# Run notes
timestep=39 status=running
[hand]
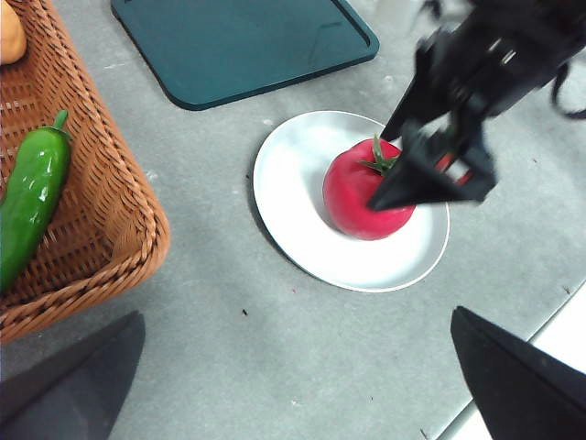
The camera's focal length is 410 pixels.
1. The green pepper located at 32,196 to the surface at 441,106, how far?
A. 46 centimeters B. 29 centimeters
B.
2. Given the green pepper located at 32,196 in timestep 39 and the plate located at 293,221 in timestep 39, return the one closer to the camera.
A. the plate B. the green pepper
B.
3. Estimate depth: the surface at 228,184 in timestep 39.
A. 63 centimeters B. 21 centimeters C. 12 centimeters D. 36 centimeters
D.
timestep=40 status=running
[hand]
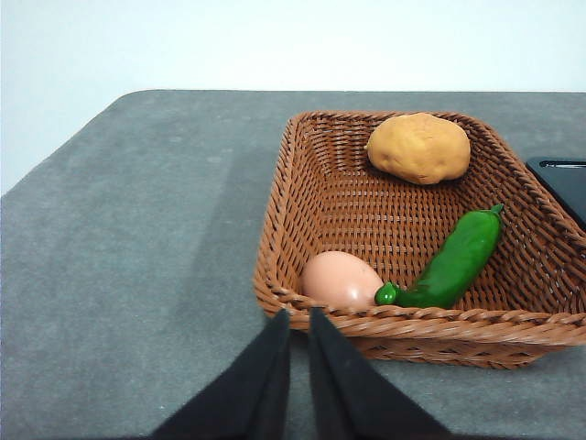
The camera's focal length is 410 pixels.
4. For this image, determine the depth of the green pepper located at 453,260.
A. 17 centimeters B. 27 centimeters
B.
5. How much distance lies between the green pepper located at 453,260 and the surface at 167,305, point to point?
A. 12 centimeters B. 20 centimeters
B.
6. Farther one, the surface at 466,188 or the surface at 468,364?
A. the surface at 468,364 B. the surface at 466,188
B.
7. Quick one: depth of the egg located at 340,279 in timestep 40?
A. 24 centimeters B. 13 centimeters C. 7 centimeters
A.
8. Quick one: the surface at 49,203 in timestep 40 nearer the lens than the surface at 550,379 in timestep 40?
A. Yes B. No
B.
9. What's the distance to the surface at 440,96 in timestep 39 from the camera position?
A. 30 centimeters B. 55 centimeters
A.
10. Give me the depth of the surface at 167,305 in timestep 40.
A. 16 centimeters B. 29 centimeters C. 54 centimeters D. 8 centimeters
B.
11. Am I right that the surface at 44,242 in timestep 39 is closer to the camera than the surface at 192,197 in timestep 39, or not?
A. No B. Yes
B.
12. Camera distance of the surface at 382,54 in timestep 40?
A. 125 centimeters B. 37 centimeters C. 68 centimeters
C.
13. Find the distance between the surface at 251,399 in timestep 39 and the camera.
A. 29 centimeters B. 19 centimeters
A.
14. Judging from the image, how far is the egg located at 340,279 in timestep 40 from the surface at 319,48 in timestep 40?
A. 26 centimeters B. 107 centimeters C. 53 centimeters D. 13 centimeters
C.
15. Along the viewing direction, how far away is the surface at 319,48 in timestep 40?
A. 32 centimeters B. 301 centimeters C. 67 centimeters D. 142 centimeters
C.
